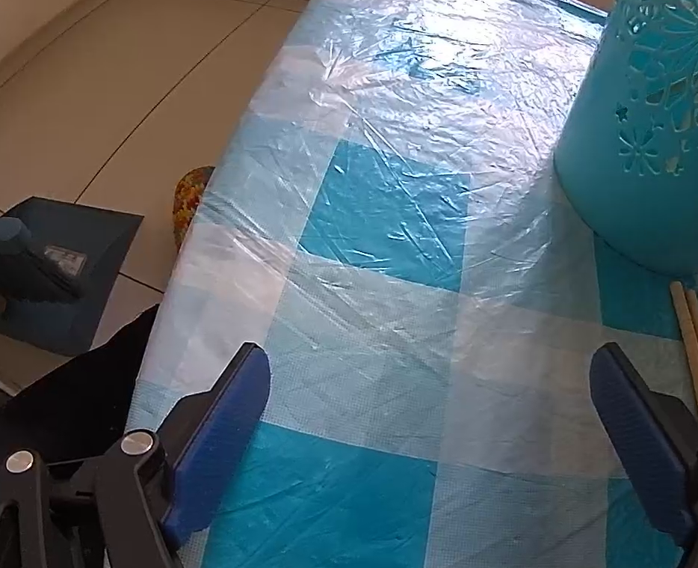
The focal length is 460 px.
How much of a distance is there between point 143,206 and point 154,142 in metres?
0.144

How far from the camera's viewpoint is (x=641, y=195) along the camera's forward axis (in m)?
0.141

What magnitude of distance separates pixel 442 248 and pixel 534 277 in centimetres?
3.5

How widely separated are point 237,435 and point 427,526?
5.5cm

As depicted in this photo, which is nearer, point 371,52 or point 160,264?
point 371,52

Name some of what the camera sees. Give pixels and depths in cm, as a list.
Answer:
- checked bench [371,218]: 16.0 cm

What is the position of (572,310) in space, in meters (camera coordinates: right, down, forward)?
(0.078, 0.011, 0.149)

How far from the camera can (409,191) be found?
0.169 meters

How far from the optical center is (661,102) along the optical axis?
0.115 meters

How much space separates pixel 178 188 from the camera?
0.563 metres

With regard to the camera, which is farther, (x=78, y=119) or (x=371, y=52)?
(x=78, y=119)

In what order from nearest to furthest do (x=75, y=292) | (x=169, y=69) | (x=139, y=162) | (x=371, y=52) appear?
(x=371, y=52)
(x=75, y=292)
(x=139, y=162)
(x=169, y=69)

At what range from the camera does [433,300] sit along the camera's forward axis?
0.480ft

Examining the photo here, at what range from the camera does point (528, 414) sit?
129mm

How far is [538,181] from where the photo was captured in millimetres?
181

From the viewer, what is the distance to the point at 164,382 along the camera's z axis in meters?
0.122

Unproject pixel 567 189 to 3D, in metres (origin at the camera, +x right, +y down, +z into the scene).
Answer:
(0.093, -0.039, 0.177)

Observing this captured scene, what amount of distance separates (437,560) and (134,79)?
38.85 inches
